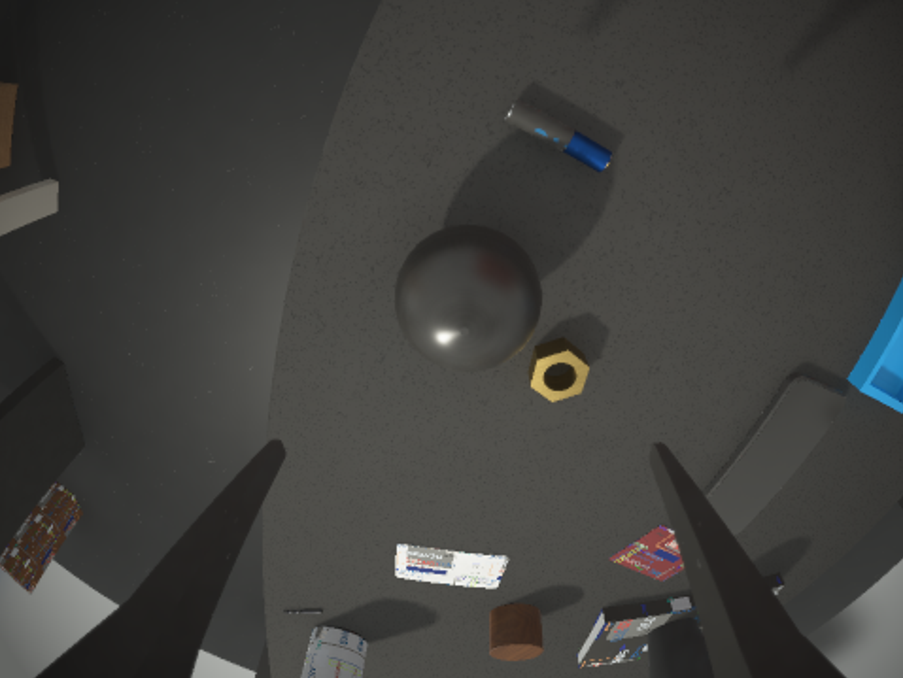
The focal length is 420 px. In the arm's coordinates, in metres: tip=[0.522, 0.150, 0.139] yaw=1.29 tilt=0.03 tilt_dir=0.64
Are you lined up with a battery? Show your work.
Battery: at (560, 135)
Where the gripper would land: (468, 345)
Gap right in the picture ≈ 0.036 m
Gap up in the picture ≈ 0.067 m
Picture right, in the arm's axes = (cos(yaw), sin(yaw)) = (cos(1.29), sin(1.29)) = (0.277, 0.961)
Picture up, in the arm's axes = (-sin(yaw), cos(yaw)) = (-0.961, 0.277)
Move = gap right * picture right + gap up * picture up = 0.036 * (0.277, 0.961) + 0.067 * (-0.961, 0.277) = (-0.054, 0.053) m
Goal = tip + move = (0.522, 0.150) + (-0.054, 0.053) = (0.468, 0.203) m
Length of the move = sqrt((-0.054)^2 + 0.053^2) = 0.076 m
Lined up (within 0.02 m)? 0.076 >= 0.02, so no
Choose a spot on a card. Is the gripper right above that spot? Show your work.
Card: at (450, 567)
Where the gripper would land: (468, 345)
Gap right in the picture ≈ -0.029 m
Gap up in the picture ≈ -0.230 m
Picture right, in the arm's axes = (cos(yaw), sin(yaw)) = (cos(1.29), sin(1.29)) = (0.277, 0.961)
Picture up, in the arm's axes = (-sin(yaw), cos(yaw)) = (-0.961, 0.277)
Move = gap right * picture right + gap up * picture up = -0.029 * (0.277, 0.961) + (-0.230) * (-0.961, 0.277) = (0.213, -0.092) m
Goal = tip + move = (0.522, 0.150) + (0.213, -0.092) = (0.735, 0.058) m
Length of the move = sqrt(0.213^2 + (-0.092)^2) = 0.232 m
Lined up (within 0.02 m)? 0.232 >= 0.02, so no
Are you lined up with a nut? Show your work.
Nut: at (563, 380)
Where the gripper would land: (468, 345)
Gap right in the picture ≈ 0.043 m
Gap up in the picture ≈ -0.049 m
Picture right, in the arm's axes = (cos(yaw), sin(yaw)) = (cos(1.29), sin(1.29)) = (0.277, 0.961)
Picture up, in the arm's axes = (-sin(yaw), cos(yaw)) = (-0.961, 0.277)
Move = gap right * picture right + gap up * picture up = 0.043 * (0.277, 0.961) + (-0.049) * (-0.961, 0.277) = (0.059, 0.028) m
Goal = tip + move = (0.522, 0.150) + (0.059, 0.028) = (0.581, 0.178) m
Length of the move = sqrt(0.059^2 + 0.028^2) = 0.065 m
Lined up (within 0.02 m)? 0.065 >= 0.02, so no
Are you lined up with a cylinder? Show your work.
Cylinder: at (514, 633)
Where the gripper would land: (468, 345)
Gap right in the picture ≈ 0.022 m
Gap up in the picture ≈ -0.300 m
Picture right, in the arm's axes = (cos(yaw), sin(yaw)) = (cos(1.29), sin(1.29)) = (0.277, 0.961)
Picture up, in the arm's axes = (-sin(yaw), cos(yaw)) = (-0.961, 0.277)
Move = gap right * picture right + gap up * picture up = 0.022 * (0.277, 0.961) + (-0.300) * (-0.961, 0.277) = (0.294, -0.062) m
Goal = tip + move = (0.522, 0.150) + (0.294, -0.062) = (0.816, 0.088) m
Length of the move = sqrt(0.294^2 + (-0.062)^2) = 0.300 m
Lined up (within 0.02 m)? 0.300 >= 0.02, so no
